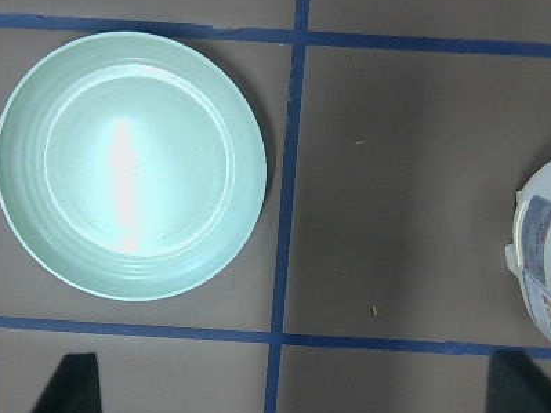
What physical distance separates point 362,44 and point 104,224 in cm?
23.9

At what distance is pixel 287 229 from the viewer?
49.9 cm

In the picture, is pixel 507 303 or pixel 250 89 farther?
pixel 507 303

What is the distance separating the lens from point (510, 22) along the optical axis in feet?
1.574

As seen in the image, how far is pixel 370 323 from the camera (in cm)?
51.4

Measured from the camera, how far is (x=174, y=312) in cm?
50.8

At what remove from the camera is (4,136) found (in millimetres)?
469

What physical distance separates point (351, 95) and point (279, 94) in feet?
0.177

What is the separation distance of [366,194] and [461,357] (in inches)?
6.08

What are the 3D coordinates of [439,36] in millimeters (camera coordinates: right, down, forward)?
(121, -125, 479)

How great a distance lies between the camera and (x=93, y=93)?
1.556 ft

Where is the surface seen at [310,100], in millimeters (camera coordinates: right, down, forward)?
(26, -80, 484)

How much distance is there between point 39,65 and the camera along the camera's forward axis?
0.460 meters

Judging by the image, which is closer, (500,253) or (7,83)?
(7,83)

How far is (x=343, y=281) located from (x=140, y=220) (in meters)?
0.166

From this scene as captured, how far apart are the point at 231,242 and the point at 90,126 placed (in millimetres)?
139

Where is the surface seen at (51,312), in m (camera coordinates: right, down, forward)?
(-0.180, 0.086, 0.505)

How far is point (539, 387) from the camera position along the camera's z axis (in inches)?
4.97

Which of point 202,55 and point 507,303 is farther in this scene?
point 507,303

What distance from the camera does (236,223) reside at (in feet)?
1.606

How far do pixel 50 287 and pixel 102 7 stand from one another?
0.221 m
